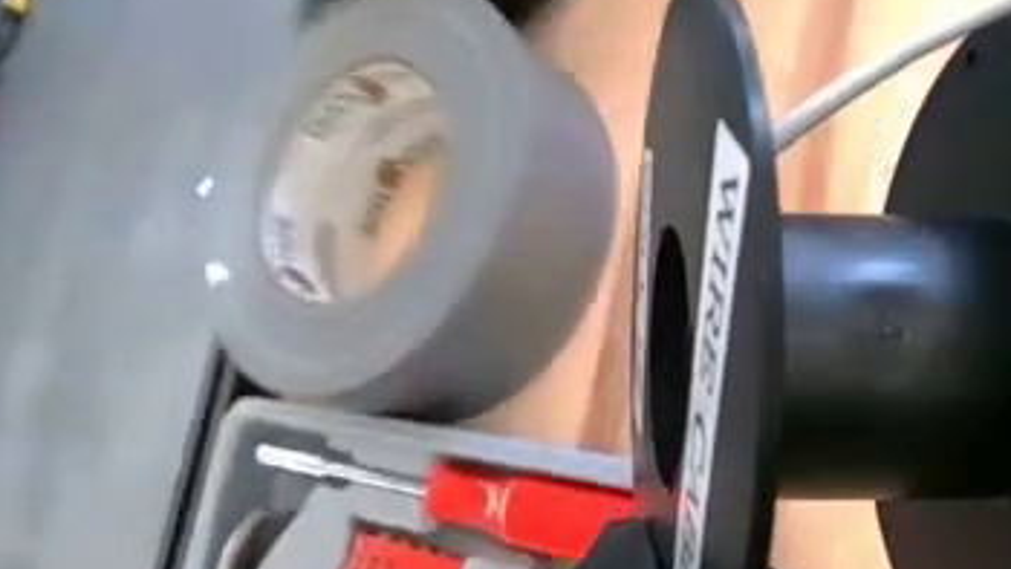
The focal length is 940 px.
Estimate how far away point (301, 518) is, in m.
0.321
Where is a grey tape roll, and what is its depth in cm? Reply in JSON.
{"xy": [452, 76], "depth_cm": 27.7}
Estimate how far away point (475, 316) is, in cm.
26.7
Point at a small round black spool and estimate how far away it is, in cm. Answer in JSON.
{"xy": [998, 374], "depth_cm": 9.9}
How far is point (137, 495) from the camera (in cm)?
183.3
